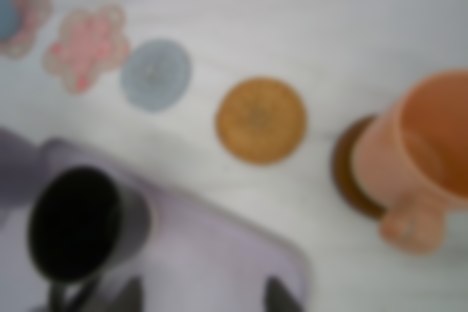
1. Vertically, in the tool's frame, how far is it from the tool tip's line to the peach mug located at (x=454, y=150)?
Up: 0.3 centimeters.
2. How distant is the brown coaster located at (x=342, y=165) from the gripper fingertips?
22.1 centimeters.
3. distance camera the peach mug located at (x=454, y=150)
20.8 centimeters.
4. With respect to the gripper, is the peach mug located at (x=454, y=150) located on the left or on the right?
Right.
